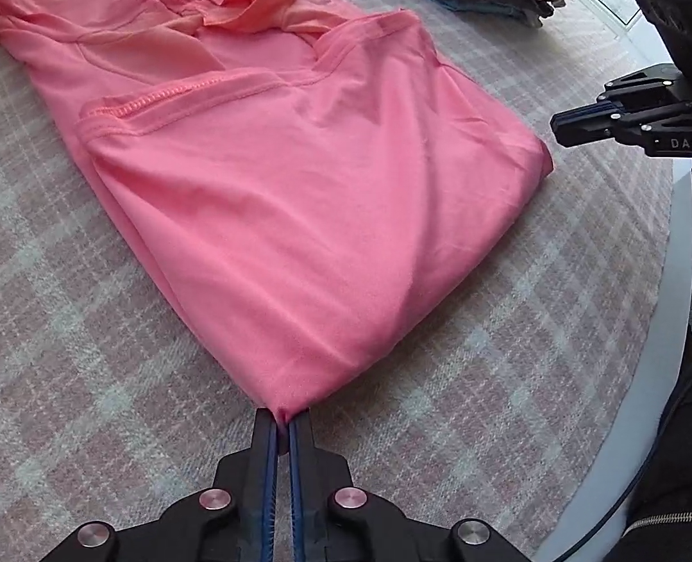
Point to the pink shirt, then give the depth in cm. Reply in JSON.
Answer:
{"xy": [290, 216], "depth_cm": 15.6}

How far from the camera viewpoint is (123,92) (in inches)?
6.53

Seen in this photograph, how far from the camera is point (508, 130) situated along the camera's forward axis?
0.759 feet

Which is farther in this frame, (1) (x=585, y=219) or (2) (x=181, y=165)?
(1) (x=585, y=219)

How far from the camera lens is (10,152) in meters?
0.138

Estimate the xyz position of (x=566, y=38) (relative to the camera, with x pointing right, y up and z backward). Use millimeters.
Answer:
(364, 385, -465)

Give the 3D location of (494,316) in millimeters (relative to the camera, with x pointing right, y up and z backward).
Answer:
(74, -16, -186)

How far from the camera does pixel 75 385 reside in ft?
0.381

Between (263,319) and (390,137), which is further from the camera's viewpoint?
(390,137)

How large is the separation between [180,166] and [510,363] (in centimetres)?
17.7

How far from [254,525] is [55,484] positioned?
0.091 metres

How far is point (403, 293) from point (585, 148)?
28.3cm

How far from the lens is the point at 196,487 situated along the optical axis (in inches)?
4.65

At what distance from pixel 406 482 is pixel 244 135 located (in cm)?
16.7

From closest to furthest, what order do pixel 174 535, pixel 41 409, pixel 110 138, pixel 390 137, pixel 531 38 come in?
pixel 174 535, pixel 41 409, pixel 110 138, pixel 390 137, pixel 531 38

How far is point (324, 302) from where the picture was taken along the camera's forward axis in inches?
5.57

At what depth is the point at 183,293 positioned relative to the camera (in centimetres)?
13.6

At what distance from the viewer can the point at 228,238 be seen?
5.79 inches
